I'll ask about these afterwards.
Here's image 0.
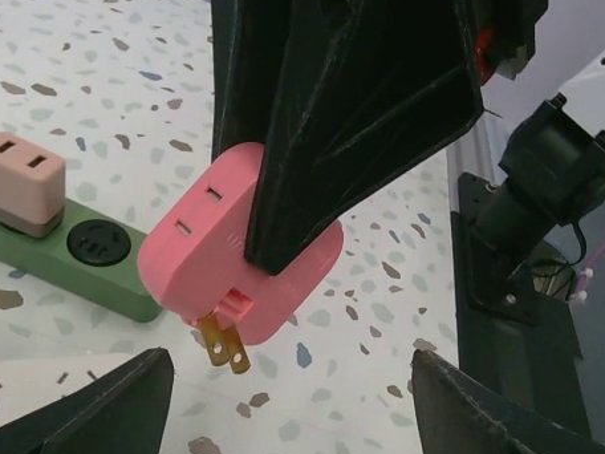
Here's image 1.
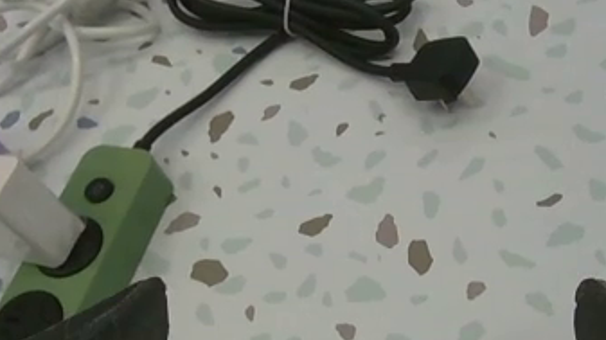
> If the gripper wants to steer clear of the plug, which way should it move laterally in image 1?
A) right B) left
B
